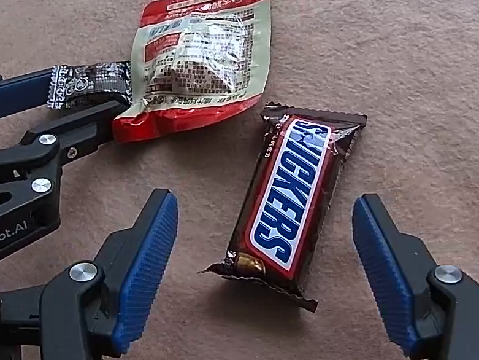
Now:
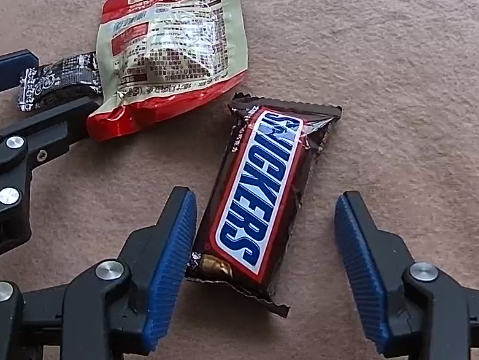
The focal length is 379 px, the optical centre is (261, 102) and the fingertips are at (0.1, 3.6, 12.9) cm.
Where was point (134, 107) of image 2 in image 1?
[157, 115]
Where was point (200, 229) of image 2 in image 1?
[234, 230]
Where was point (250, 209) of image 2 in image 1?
[283, 210]
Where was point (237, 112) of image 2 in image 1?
[268, 120]
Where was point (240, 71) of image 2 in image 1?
[258, 91]
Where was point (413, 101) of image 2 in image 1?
[433, 108]
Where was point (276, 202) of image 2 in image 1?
[306, 204]
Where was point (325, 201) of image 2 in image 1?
[351, 204]
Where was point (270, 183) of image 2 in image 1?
[301, 186]
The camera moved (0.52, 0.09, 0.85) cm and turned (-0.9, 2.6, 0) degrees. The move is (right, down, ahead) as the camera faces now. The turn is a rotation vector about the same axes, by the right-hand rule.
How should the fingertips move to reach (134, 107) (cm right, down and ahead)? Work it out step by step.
In image 1: (157, 115)
Lens distortion: too large to triangulate
Estimated depth ~ 14.9 cm
Right of the camera ~ -5.2 cm
Down from the camera ~ 0.2 cm
From the fingertips = (right, down, depth) - fingertips = (-5.2, 0.2, 14.9) - (0.1, 3.6, 12.9) = (-5.3, -3.4, 2.0) cm
Would the fingertips close on that exact spot? no
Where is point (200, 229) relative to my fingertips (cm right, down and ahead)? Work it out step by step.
In image 1: (234, 230)
Lens distortion: too large to triangulate
Estimated depth ~ 11.3 cm
Right of the camera ~ -1.9 cm
Down from the camera ~ 4.0 cm
From the fingertips = (right, down, depth) - fingertips = (-1.9, 4.0, 11.3) - (0.1, 3.6, 12.9) = (-2.0, 0.4, -1.6) cm
Would the fingertips close on that exact spot? maybe
